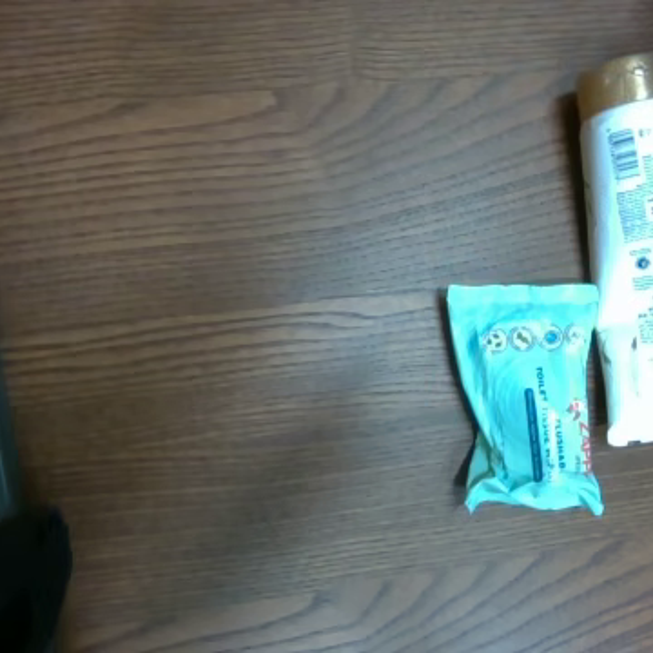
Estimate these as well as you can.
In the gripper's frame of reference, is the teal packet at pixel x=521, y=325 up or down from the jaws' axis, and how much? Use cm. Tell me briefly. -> Move 6.9 cm down.
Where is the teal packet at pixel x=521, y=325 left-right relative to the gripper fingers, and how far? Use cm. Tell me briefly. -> Approximately 8.3 cm right.
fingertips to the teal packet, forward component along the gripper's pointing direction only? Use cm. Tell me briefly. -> Still 22.1 cm.
